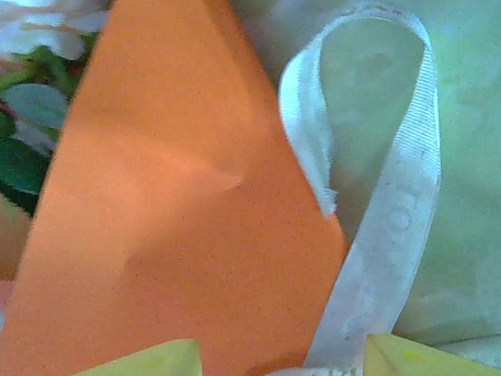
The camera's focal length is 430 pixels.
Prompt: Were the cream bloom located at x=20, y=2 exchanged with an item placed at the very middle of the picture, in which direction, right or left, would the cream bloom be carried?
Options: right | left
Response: right

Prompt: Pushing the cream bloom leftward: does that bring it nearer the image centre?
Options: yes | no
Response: no

